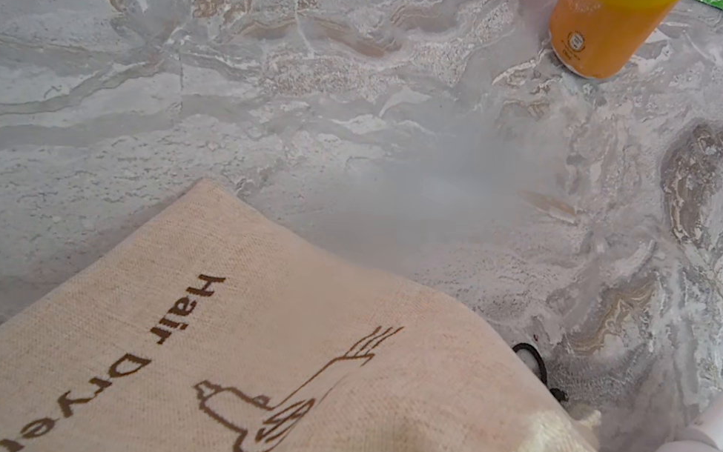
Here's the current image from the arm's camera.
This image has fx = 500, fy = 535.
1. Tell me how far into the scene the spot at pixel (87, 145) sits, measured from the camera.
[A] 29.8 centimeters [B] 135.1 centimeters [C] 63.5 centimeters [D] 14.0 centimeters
A
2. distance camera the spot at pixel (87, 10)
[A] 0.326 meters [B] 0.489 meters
A
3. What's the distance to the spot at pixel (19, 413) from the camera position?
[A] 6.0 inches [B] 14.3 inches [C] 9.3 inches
C
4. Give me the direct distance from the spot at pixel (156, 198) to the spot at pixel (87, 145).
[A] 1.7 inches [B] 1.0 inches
A
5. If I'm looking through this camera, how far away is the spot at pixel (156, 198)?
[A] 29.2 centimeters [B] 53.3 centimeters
A
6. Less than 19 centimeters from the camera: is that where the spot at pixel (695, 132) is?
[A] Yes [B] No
B
